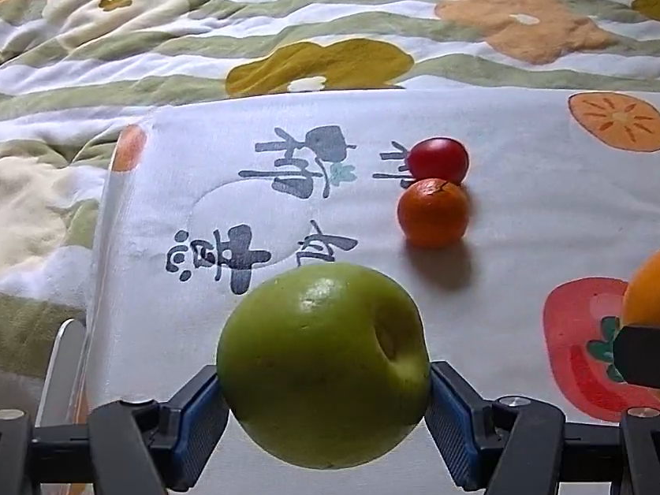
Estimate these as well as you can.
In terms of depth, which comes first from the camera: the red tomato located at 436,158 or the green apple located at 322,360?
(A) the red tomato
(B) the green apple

B

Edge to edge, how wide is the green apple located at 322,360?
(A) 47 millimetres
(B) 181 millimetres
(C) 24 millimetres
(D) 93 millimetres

A

